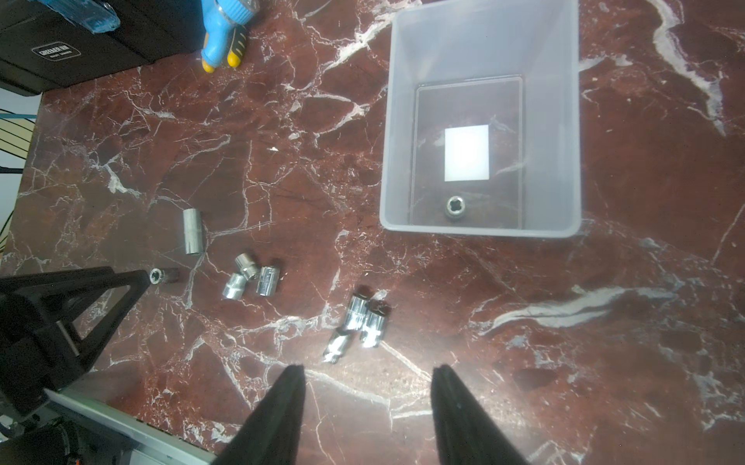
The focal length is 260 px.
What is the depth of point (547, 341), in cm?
19.6
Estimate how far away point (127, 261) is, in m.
0.331
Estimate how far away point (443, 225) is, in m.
0.226
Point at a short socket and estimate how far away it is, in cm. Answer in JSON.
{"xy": [270, 272], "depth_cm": 25.4}
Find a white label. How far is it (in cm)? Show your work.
Position in the image: (466, 141)
Endpoints: (465, 126), (467, 180)
Apparent span = sqrt((467 - 465)**2 + (180 - 126)**2) = 54 px
Physical span ~ 4.5 cm
Distance from the camera = focal length * physical span / apparent span = 260 * 4.5 / 54 = 21.7 cm
